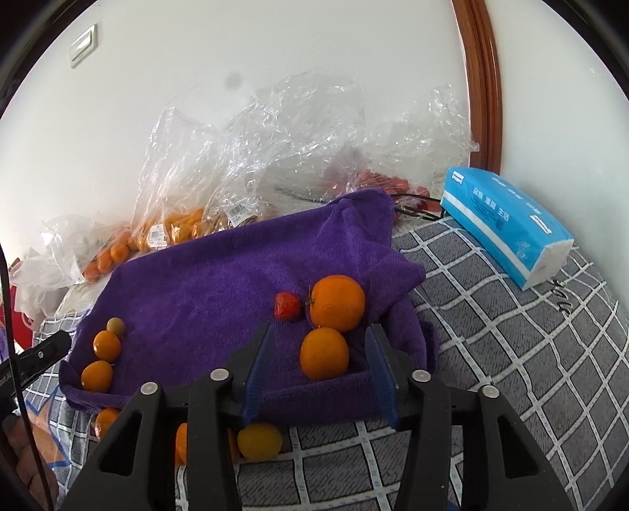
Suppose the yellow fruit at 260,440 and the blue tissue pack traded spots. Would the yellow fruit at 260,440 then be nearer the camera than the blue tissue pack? no
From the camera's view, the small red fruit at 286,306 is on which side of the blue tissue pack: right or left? left
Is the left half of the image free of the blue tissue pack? yes
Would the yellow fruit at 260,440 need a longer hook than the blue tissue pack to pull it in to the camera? no
